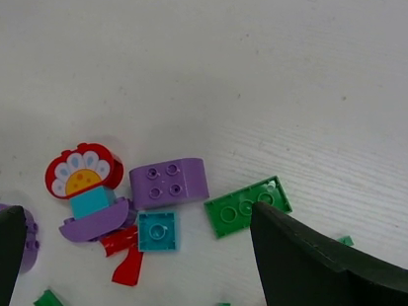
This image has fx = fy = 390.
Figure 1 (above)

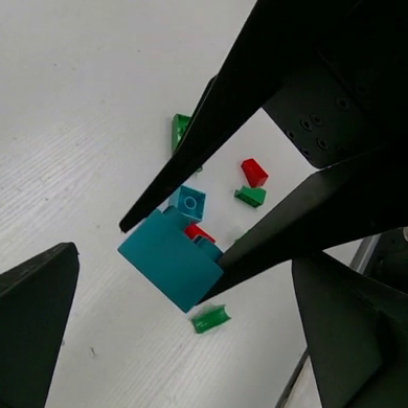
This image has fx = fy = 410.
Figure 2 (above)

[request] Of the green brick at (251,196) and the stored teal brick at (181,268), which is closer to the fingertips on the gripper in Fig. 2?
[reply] The stored teal brick
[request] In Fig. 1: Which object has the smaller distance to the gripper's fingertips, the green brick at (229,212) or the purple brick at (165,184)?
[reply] The purple brick
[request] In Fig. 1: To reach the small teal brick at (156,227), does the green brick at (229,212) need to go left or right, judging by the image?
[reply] Left
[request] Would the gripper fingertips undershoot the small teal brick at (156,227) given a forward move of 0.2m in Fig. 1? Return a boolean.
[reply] False
